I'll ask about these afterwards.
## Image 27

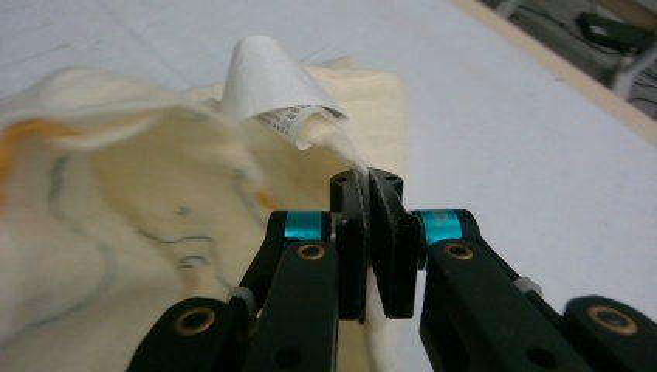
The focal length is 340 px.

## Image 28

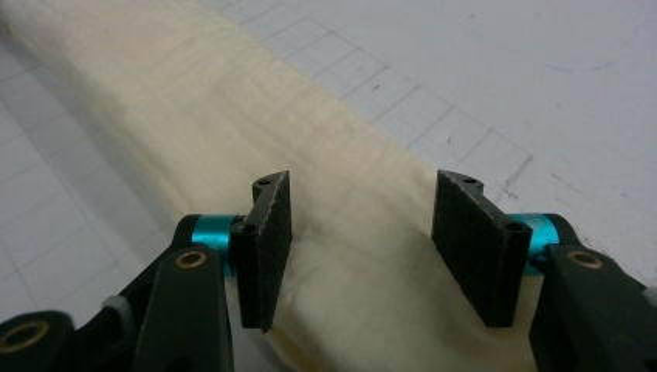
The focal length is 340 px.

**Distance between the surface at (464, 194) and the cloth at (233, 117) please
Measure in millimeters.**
About 103 millimeters

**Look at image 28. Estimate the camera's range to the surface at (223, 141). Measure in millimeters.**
About 138 millimeters

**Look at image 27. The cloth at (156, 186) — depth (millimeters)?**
About 158 millimeters

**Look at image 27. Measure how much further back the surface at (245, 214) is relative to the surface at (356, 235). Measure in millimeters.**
About 76 millimeters

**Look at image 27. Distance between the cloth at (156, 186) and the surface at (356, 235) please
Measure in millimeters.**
About 115 millimeters

